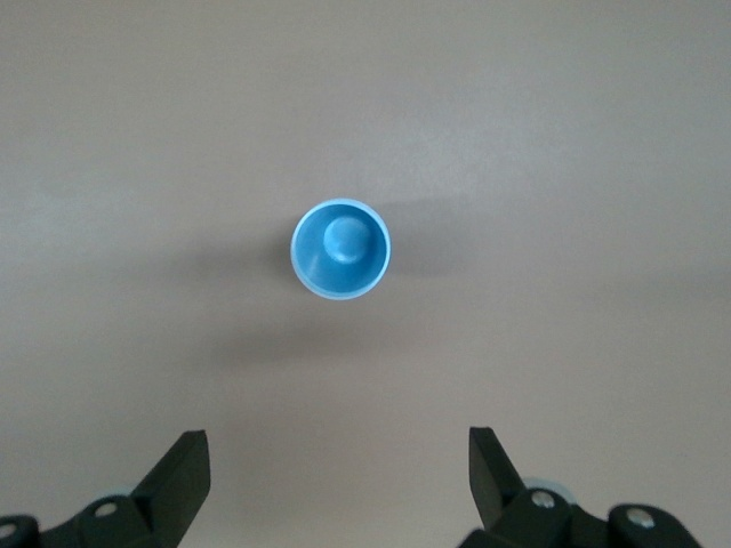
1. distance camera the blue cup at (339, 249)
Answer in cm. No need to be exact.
46
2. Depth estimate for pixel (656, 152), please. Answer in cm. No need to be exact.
44
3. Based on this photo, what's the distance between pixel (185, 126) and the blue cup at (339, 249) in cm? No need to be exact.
20
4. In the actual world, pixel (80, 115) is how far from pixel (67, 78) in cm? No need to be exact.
4
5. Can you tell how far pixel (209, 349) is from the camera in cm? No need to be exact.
48
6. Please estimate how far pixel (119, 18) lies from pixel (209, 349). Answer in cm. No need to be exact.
34
